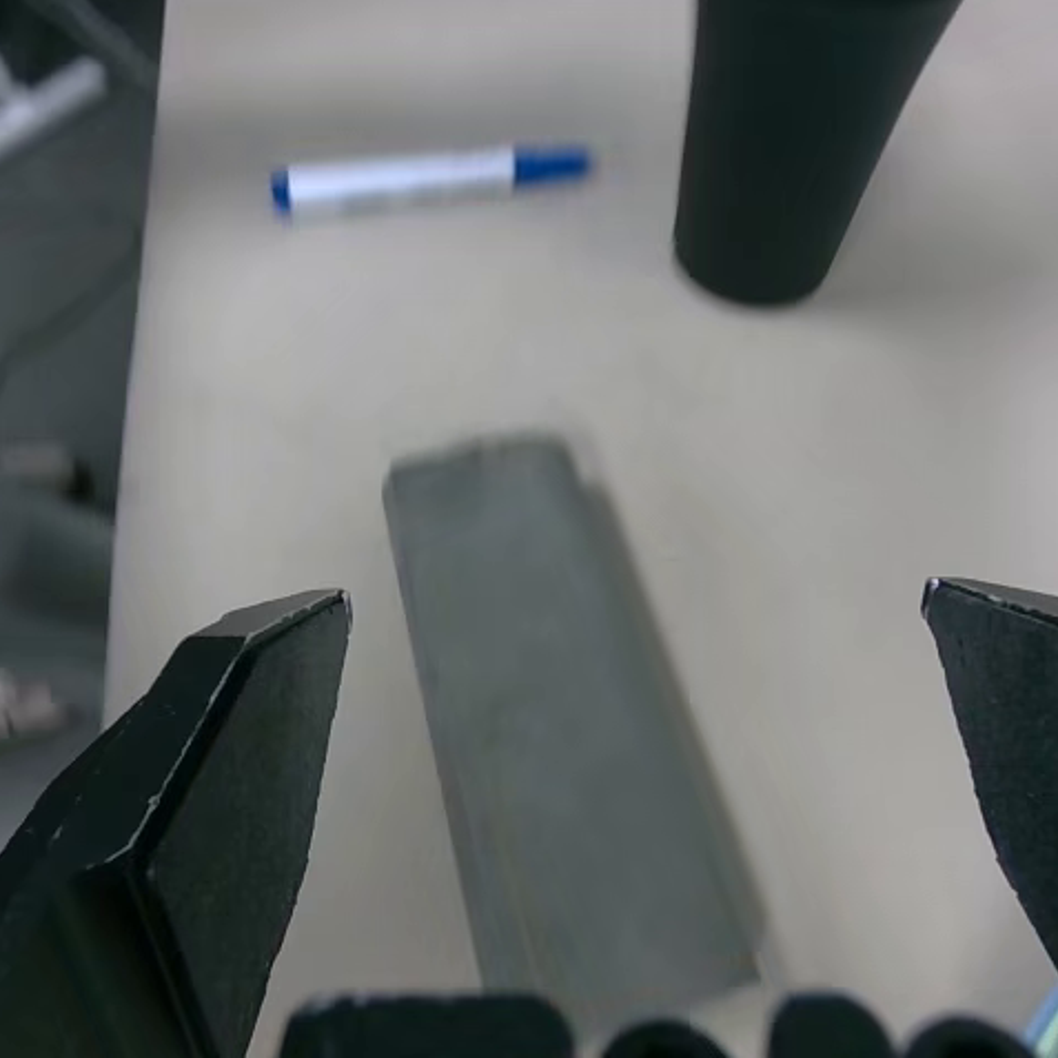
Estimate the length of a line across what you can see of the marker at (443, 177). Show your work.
Physical span ≈ 12.9 cm
Edges: (271, 193), (589, 165)
Span in pixels = sqrt((589 - 271)^2 + (193 - 165)^2) = 319 px
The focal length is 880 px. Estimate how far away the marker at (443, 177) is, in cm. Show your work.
Depth = focal length * physical span / span in pixels = 880 * 12.9 / 319 = 35.6 cm
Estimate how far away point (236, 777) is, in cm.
7.0
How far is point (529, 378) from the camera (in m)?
0.30
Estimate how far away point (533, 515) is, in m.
0.25
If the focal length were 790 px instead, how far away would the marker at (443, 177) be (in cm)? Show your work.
Depth = focal length * physical span / span in pixels = 790 * 12.9 / 319 = 31.9 cm
